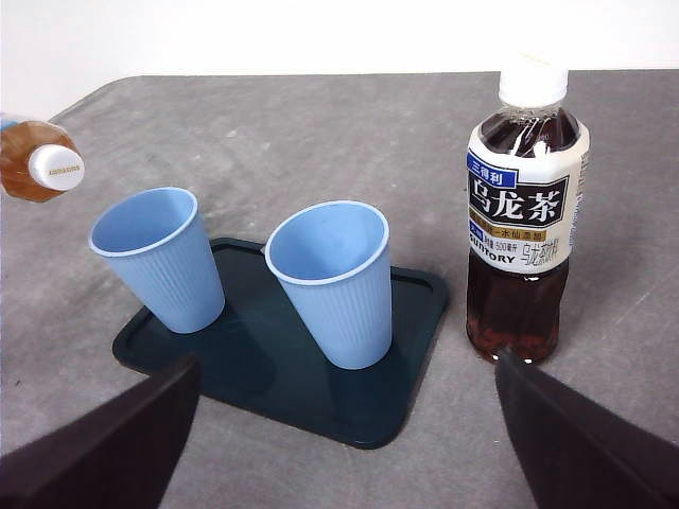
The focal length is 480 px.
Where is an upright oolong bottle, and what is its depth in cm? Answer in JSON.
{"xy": [525, 213], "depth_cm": 24.0}
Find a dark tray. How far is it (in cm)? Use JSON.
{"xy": [413, 349], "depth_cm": 35.8}
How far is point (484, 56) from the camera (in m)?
0.669
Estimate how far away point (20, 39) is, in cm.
92.2
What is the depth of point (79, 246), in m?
0.557
